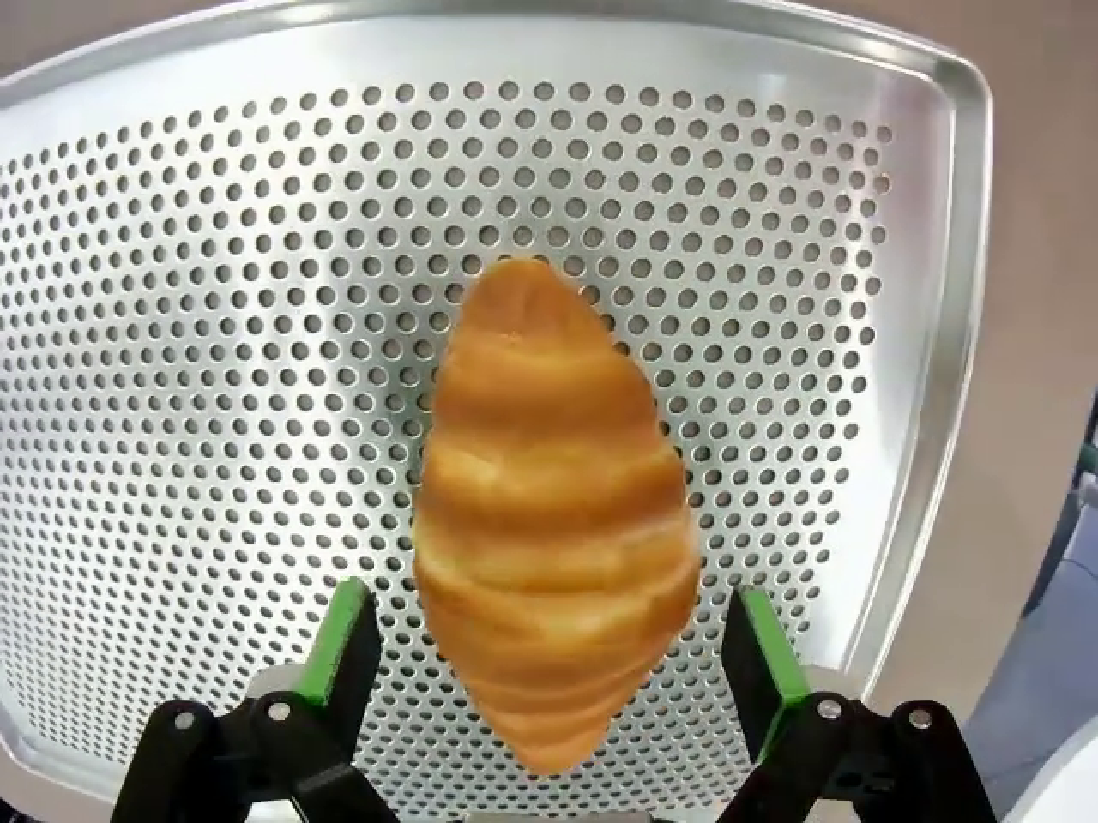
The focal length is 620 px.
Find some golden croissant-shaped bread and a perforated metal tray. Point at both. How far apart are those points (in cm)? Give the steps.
Golden croissant-shaped bread: pixel (551, 513), depth ≈ 12.3 cm
Perforated metal tray: pixel (206, 258), depth ≈ 14.0 cm
Offset in the image plane ≈ 10.8 cm
Depth offset = 14.0 - 12.3 = 1.7 cm
Total distance = sqrt(offset in the image plane^2 + depth offset^2) = sqrt(10.8^2 + 1.7^2) = 10.9 cm
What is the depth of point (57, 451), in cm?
15.7
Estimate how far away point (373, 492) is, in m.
0.165
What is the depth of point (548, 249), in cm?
14.5
